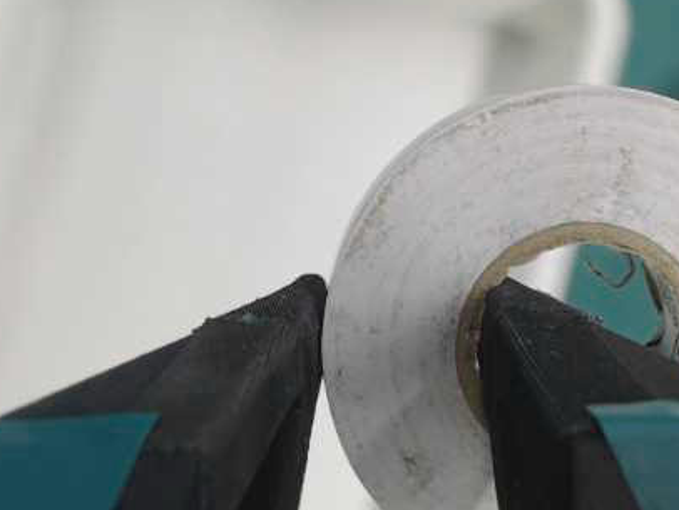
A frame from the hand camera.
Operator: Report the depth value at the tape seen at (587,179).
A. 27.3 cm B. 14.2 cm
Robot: B
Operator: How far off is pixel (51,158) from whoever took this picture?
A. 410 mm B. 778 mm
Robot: A
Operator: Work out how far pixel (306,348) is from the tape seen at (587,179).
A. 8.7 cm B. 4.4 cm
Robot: B
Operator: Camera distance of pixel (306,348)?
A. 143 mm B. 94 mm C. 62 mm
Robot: A
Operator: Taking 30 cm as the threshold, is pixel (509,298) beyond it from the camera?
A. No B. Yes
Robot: A
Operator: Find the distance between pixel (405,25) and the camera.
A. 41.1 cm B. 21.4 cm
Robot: A
